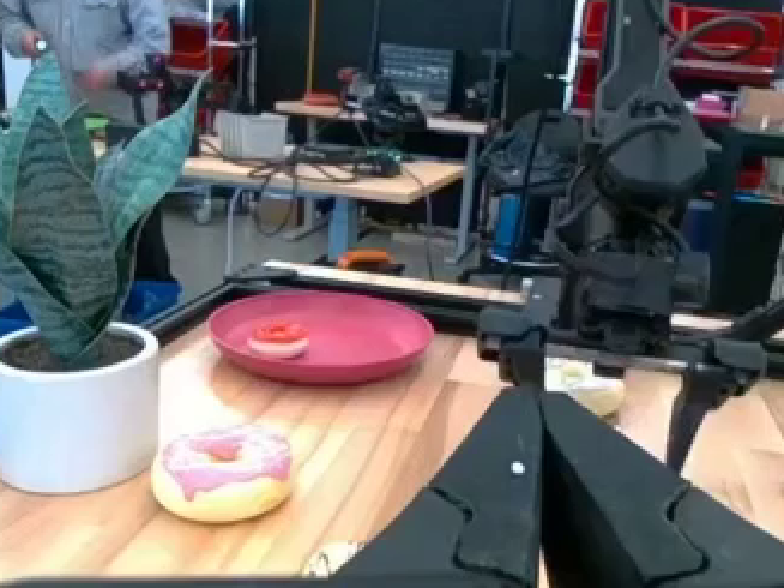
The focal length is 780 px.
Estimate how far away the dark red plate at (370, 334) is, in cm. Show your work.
Real size: about 18.9 cm
Edges: (212, 337), (432, 337)
Size in pixels = 432 - 212 = 220 px
Depth = focal length * real size / size in pixels = 780 * 18.9 / 220 = 67.0 cm
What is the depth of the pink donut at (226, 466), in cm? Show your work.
Real size: about 7.6 cm
Edges: (153, 486), (290, 463)
Size in pixels = sqrt((290 - 153)^2 + (486 - 463)^2) = 139 px
Depth = focal length * real size / size in pixels = 780 * 7.6 / 139 = 42.6 cm
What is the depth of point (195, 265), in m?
3.272
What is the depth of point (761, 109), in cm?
334.0
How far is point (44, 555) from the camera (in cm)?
39.7
